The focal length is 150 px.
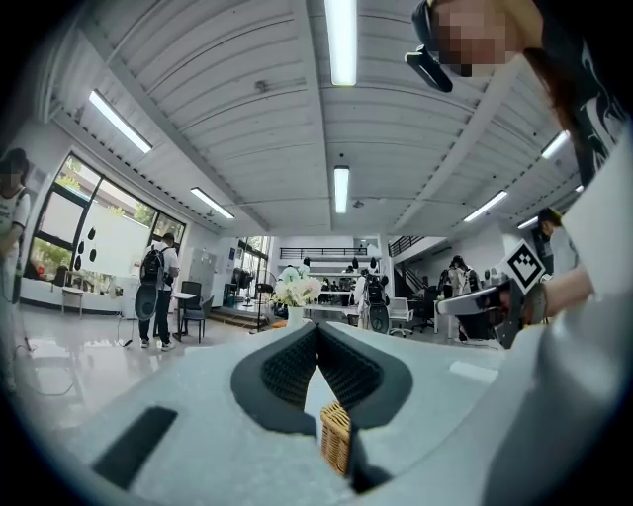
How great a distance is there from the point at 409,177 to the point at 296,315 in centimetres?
294.1

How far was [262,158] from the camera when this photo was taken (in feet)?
6.805

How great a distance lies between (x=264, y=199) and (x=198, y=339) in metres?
3.114

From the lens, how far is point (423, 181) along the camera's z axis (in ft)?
7.577

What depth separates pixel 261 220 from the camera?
4.071 metres

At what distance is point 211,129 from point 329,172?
1.928m

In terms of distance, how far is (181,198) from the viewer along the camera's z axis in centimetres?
290.6

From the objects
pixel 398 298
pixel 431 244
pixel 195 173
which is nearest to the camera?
pixel 195 173

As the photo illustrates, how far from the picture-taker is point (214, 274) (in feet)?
13.243

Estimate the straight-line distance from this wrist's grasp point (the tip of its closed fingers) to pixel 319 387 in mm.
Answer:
376

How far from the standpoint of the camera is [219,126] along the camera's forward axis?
1.443 m

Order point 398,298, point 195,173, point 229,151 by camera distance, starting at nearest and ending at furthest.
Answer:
1. point 229,151
2. point 195,173
3. point 398,298

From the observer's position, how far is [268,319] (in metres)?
3.725

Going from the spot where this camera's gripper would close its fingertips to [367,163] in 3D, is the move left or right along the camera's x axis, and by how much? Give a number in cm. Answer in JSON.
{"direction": "right", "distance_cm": 80.4}

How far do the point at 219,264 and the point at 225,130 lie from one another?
411.9 cm

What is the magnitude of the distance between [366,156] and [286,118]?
1261 millimetres

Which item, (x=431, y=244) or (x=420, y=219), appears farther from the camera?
(x=431, y=244)

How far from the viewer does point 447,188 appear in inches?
91.46

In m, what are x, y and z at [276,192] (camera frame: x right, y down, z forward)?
(-0.825, -1.185, 2.920)

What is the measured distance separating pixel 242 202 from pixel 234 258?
241.3 centimetres

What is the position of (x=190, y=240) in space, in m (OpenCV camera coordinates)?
(-3.630, -0.255, 3.560)

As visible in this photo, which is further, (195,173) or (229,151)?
(195,173)

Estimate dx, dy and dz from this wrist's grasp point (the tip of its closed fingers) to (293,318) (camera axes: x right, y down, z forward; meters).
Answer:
(-0.089, 0.188, 0.379)

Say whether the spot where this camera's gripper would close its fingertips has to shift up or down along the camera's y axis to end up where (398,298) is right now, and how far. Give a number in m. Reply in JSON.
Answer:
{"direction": "down", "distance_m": 1.100}

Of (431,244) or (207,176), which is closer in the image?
(207,176)

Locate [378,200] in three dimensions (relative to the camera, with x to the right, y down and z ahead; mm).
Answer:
(1258, -1008, 2837)

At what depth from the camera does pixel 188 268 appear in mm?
3157
